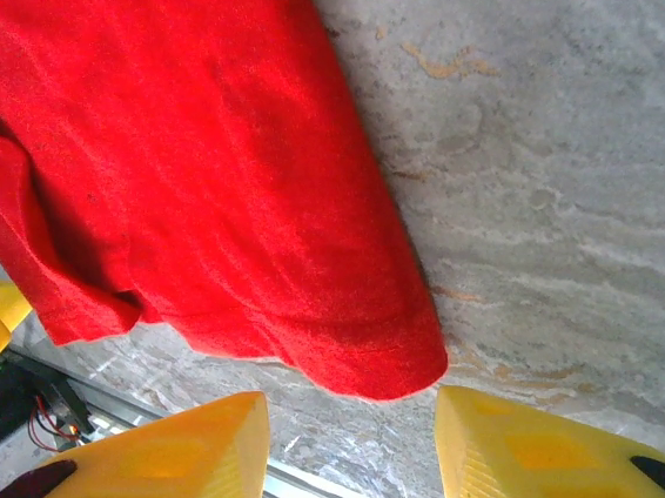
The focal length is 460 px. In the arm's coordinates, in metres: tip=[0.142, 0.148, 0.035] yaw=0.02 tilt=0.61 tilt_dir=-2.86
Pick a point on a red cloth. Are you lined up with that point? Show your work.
Red cloth: at (174, 170)
Spot straight below the gripper: (383, 368)
Offset right in the image ~ -0.067 m
Offset up in the image ~ 0.028 m
Image right, in the arm's axes = (cos(yaw), sin(yaw)) = (cos(0.02), sin(0.02)) = (1.000, 0.020)
Image up, in the arm's axes = (-sin(yaw), cos(yaw)) = (-0.020, 1.000)
Move = offset right * image right + offset up * image up = -0.067 * (1.000, 0.020) + 0.028 * (-0.020, 1.000) = (-0.068, 0.027) m
Target = tip + move = (0.142, 0.148) + (-0.068, 0.027) = (0.074, 0.175) m
Length of the move = sqrt((-0.068)**2 + 0.027**2) = 0.073 m
Lined up (within 0.02 m)? 0.073 >= 0.02, so no
